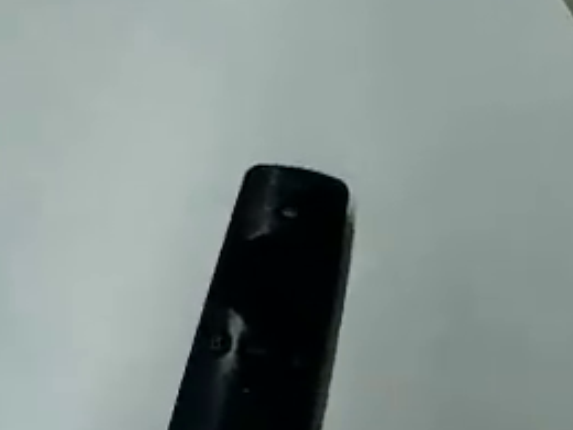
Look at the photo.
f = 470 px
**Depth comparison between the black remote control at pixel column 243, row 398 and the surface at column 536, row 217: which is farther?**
the surface at column 536, row 217

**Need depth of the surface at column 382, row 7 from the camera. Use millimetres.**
257 millimetres

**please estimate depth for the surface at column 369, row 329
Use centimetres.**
14.5 centimetres

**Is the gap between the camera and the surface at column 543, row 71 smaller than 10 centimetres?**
no

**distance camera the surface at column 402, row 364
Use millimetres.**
139 millimetres

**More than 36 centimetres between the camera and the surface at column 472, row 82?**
no

